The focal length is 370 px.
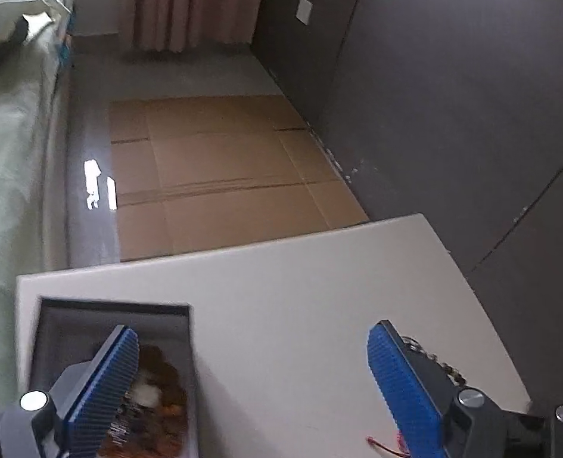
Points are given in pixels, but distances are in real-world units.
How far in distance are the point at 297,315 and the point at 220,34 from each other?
1.519 metres

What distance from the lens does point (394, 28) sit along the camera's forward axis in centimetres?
82.6

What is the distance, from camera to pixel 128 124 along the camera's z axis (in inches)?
43.65

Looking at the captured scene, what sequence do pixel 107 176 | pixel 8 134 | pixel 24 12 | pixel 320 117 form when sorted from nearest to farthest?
pixel 8 134
pixel 24 12
pixel 107 176
pixel 320 117

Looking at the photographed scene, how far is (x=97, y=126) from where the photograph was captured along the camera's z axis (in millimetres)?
1066

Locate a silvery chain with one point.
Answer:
[128,421]

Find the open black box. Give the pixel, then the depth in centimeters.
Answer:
(75, 331), 22.3 centimeters

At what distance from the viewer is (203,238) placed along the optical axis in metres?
0.893

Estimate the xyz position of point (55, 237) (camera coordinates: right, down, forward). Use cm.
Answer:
(-38.6, 1.5, 54.2)

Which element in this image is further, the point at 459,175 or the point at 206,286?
the point at 459,175

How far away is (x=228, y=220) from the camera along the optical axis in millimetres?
946

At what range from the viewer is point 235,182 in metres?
1.039

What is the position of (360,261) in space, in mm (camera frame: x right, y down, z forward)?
(80, 33, 364)

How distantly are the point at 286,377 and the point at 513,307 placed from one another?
62.1 cm

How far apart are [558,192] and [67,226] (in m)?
1.088

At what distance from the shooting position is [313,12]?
3.719 ft

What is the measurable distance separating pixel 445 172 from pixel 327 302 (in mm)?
608

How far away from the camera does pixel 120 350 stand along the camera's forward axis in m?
0.092

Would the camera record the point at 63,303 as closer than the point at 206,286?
Yes
